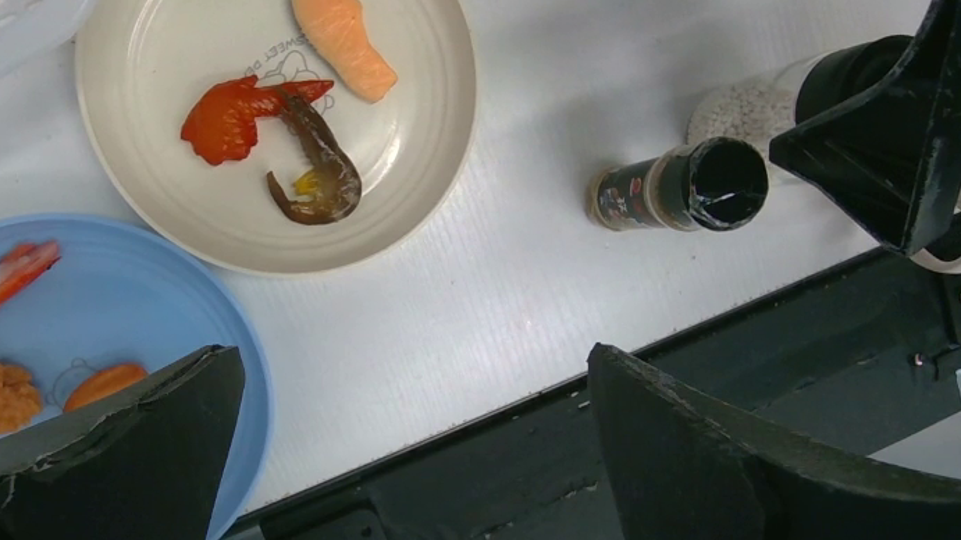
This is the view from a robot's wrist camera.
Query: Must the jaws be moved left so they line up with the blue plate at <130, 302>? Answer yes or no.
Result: yes
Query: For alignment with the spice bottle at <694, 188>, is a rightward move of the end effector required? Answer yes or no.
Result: yes
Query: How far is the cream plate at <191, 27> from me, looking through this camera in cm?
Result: 31.0 cm
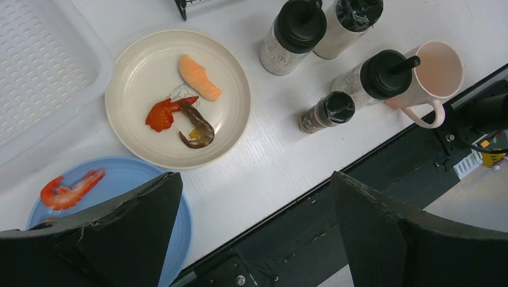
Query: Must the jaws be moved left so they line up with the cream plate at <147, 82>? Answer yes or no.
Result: yes
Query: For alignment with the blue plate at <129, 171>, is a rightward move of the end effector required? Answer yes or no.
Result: no
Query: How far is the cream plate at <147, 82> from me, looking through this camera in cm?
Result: 37.4 cm
